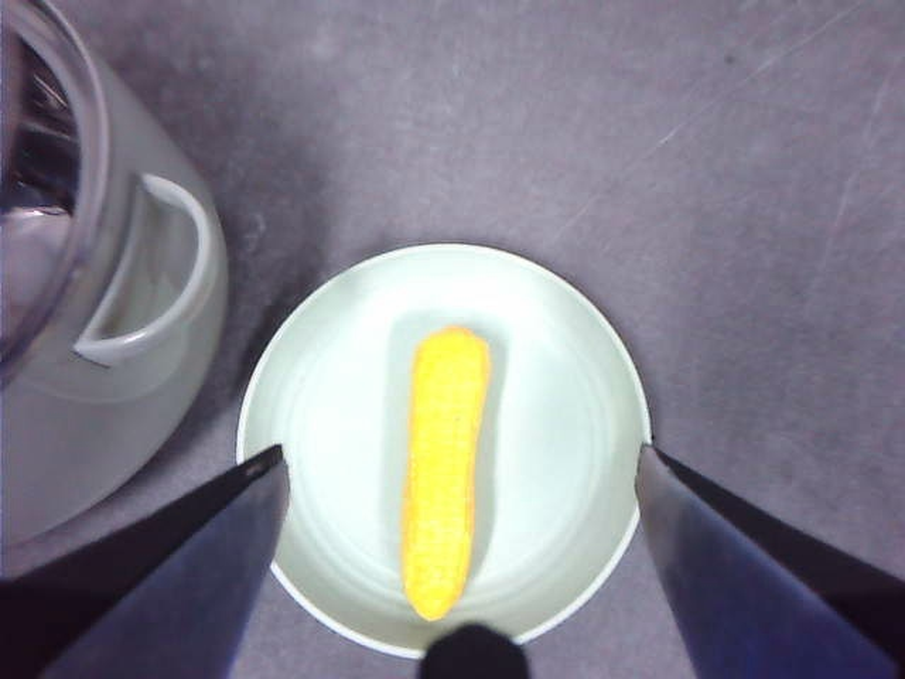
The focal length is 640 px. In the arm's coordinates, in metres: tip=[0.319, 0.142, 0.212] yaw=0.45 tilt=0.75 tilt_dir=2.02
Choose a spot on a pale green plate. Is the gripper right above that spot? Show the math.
Pale green plate: at (318, 361)
Where the gripper would land: (457, 529)
Offset right in the picture: about -0.075 m
Offset up in the picture: about 0.087 m
Picture right, in the arm's axes = (cos(yaw), sin(yaw)) = (cos(0.45), sin(0.45)) = (0.900, 0.435)
Picture up, in the arm's axes = (-sin(yaw), cos(yaw)) = (-0.435, 0.900)
Move = offset right * picture right + offset up * picture up = -0.075 * (0.900, 0.435) + 0.087 * (-0.435, 0.900) = (-0.105, 0.046) m
Target = tip + move = (0.319, 0.142) + (-0.105, 0.046) = (0.214, 0.188) m
Length of the move = sqrt((-0.105)^2 + 0.046^2) = 0.115 m
Lined up (within 0.02 m)? 0.115 >= 0.02, so no
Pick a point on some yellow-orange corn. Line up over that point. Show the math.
Yellow-orange corn: at (446, 468)
Where the gripper would land: (457, 529)
Offset right in the picture: about -0.006 m
Offset up in the picture: about 0.027 m
Picture right, in the arm's axes = (cos(yaw), sin(yaw)) = (cos(0.45), sin(0.45)) = (0.900, 0.435)
Picture up, in the arm's axes = (-sin(yaw), cos(yaw)) = (-0.435, 0.900)
Move = offset right * picture right + offset up * picture up = -0.006 * (0.900, 0.435) + 0.027 * (-0.435, 0.900) = (-0.017, 0.022) m
Target = tip + move = (0.319, 0.142) + (-0.017, 0.022) = (0.302, 0.164) m
Length of the move = sqrt((-0.017)^2 + 0.022^2) = 0.028 m
Lined up before the move (within 0.02 m)? 0.028 >= 0.02, so no
